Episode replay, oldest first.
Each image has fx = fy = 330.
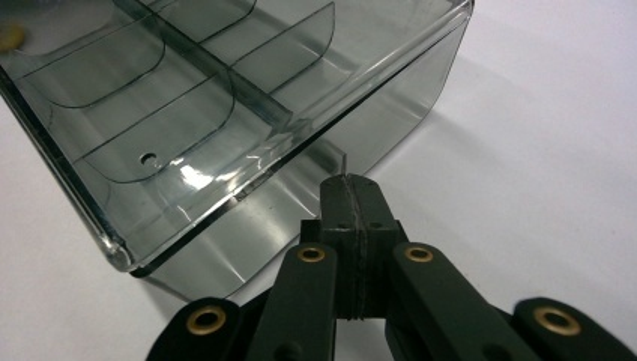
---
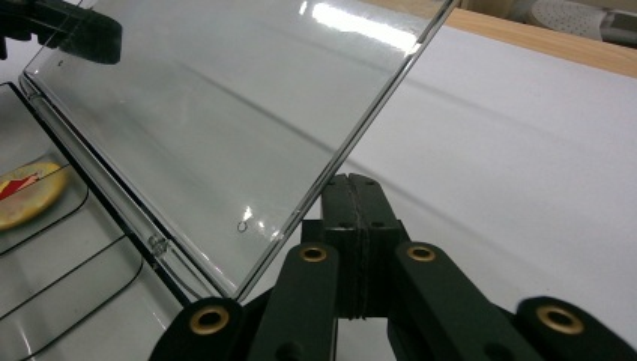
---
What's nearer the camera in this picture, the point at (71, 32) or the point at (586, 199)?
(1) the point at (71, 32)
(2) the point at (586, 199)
(2) the point at (586, 199)
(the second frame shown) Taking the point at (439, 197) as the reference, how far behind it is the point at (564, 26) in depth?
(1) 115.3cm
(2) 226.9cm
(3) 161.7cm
(1) 115.3cm
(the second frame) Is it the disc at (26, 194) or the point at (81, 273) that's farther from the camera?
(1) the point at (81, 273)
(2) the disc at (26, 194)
(2) the disc at (26, 194)
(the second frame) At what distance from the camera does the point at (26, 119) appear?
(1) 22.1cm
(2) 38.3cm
(1) 22.1cm
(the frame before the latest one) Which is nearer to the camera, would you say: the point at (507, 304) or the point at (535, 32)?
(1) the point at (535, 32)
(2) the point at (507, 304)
(2) the point at (507, 304)
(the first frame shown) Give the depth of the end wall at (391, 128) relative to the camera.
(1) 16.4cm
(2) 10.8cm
(2) 10.8cm
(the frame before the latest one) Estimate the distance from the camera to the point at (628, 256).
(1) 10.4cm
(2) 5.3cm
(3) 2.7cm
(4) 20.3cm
(1) 10.4cm
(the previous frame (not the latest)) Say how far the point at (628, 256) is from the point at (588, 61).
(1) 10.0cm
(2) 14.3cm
(1) 10.0cm
